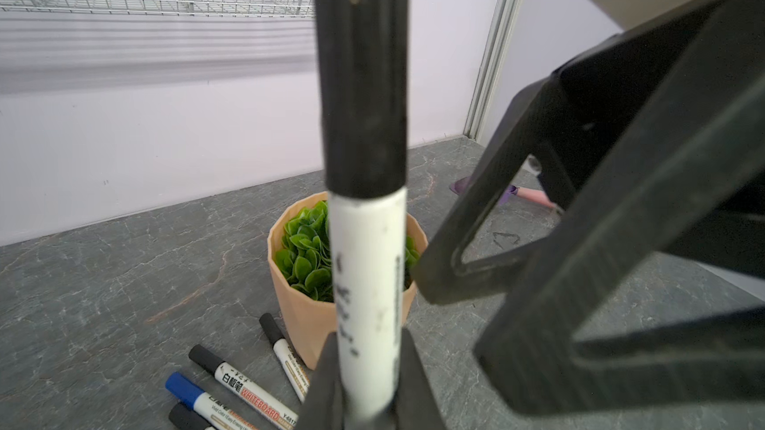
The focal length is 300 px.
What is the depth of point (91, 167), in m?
0.413
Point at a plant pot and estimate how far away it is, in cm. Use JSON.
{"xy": [307, 314], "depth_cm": 21.5}
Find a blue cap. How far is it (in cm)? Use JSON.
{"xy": [183, 388], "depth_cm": 25.6}
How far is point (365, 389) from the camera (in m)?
0.064
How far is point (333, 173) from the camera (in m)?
0.048
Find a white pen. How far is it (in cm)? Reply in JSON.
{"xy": [295, 374], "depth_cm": 27.2}
